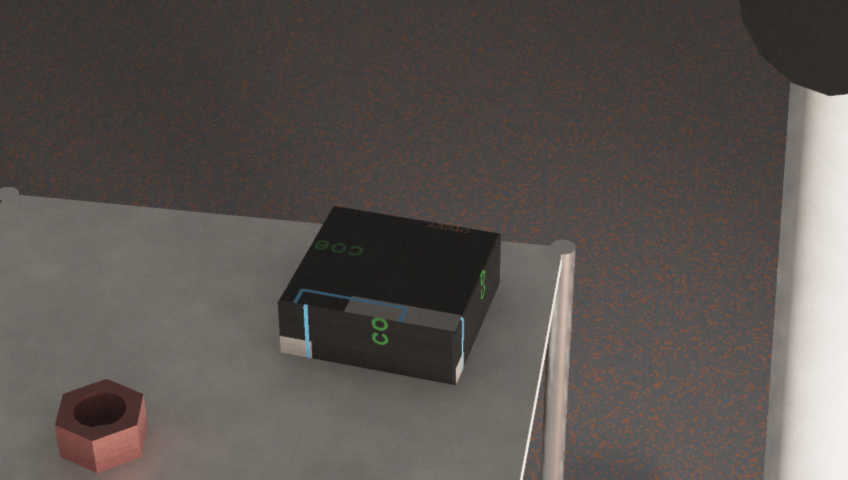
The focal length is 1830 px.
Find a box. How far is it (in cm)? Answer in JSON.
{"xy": [391, 294], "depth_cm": 75.7}
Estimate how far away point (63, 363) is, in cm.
76.6
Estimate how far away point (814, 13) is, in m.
0.785
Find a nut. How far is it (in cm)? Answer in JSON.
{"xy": [103, 439], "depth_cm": 70.4}
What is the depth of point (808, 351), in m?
0.896
